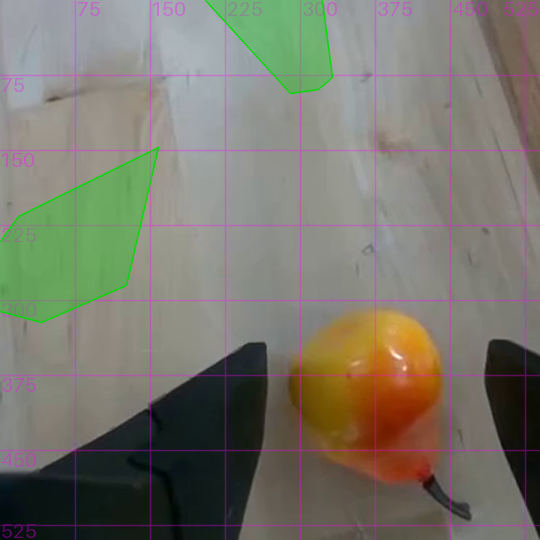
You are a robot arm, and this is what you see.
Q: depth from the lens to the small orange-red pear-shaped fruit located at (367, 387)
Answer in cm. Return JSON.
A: {"value_cm": 9.2}
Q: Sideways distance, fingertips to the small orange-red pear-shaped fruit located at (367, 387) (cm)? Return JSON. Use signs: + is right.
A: {"right_cm": -0.6}
